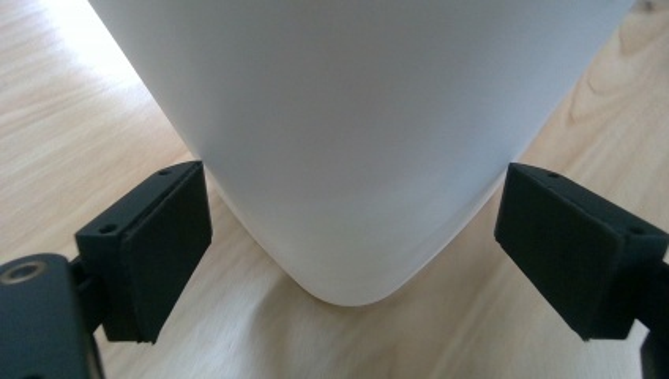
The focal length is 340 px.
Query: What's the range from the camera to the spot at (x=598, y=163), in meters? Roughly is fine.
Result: Estimated at 0.15 m.
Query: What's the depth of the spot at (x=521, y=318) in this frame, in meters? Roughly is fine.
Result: It's 0.12 m away.
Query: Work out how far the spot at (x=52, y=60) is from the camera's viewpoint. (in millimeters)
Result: About 219 mm from the camera.
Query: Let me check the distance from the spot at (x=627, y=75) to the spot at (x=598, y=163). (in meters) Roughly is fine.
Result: Best guess: 0.07 m.
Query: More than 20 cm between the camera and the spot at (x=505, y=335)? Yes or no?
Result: no
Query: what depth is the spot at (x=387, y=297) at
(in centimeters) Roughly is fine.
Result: The camera is 12 cm from the spot at (x=387, y=297).
